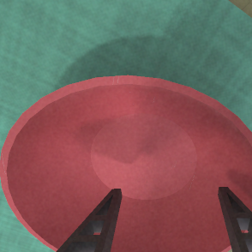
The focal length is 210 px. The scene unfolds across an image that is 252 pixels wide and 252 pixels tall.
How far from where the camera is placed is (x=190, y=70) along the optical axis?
10.9 centimetres

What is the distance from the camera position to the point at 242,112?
0.113m

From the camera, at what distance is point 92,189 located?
147mm

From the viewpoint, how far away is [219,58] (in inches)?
4.09

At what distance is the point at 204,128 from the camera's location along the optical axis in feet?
0.354

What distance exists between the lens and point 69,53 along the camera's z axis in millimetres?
118

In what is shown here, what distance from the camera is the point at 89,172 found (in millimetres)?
144

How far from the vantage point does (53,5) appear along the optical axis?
4.30 inches

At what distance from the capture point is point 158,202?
14.7cm
